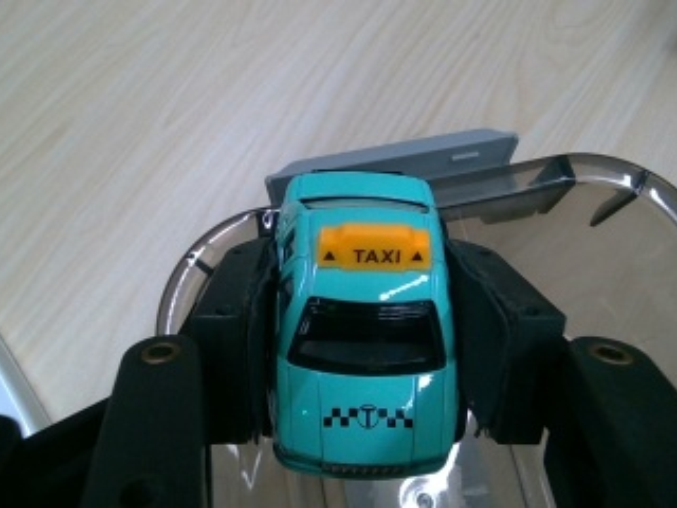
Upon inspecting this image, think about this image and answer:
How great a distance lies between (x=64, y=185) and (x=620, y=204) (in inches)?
11.46

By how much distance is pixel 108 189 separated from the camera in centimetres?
27.6

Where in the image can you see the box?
(673,263)

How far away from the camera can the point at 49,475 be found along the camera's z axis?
6.1cm

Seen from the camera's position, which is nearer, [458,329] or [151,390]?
[151,390]

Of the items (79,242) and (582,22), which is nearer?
(79,242)

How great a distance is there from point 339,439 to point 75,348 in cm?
22.3

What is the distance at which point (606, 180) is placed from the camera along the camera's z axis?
5.51 inches

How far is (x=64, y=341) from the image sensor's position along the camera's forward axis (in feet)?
0.82

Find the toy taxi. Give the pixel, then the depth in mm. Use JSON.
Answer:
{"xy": [360, 335], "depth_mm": 88}

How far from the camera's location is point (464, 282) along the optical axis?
0.298ft

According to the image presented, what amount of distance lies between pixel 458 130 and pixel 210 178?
0.514 ft

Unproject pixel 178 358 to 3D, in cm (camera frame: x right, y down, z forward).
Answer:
(-2.4, 1.6, 6.8)

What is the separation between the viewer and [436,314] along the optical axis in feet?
0.29

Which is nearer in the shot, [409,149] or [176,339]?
[176,339]

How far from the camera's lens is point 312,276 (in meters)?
0.09

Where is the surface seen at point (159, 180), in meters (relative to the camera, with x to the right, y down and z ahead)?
(-0.111, -0.045, 0.278)

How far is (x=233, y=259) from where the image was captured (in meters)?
0.10

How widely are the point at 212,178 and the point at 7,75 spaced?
6.53 inches
